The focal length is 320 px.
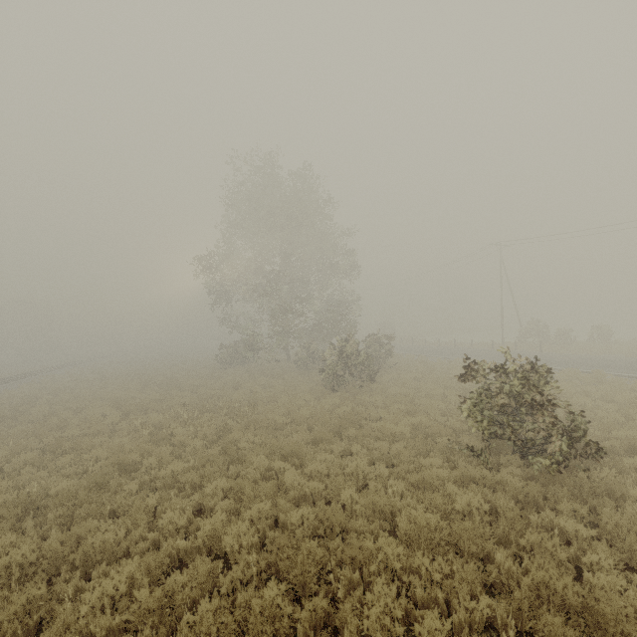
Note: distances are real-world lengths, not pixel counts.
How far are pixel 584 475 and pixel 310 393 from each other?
1218 cm

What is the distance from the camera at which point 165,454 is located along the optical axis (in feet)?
33.0

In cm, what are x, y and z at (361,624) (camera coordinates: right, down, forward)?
(56, 393, 409)

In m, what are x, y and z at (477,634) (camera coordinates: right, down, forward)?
(2.07, 4.11, 4.14)

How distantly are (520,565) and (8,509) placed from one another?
33.1 ft

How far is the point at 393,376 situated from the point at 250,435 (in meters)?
13.0

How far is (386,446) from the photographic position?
975 cm

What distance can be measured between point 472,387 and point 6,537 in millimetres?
16747

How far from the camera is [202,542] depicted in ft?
19.4

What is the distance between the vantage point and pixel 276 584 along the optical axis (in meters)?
4.82

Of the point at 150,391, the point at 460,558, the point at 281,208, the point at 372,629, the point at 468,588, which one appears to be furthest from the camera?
the point at 281,208

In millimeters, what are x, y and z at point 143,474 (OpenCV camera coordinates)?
(-4799, 4279, 8750)

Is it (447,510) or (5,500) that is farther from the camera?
(5,500)

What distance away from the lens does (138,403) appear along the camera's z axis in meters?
17.5

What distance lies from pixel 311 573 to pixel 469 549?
2.61m

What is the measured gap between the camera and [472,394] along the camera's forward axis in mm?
7906

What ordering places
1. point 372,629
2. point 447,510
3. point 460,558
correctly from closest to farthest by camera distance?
point 372,629, point 460,558, point 447,510

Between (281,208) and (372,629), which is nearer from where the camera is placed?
(372,629)

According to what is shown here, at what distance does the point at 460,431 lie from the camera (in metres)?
10.6

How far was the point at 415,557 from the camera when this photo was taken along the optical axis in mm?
4832

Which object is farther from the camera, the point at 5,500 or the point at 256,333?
the point at 256,333

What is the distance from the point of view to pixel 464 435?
9.91 metres
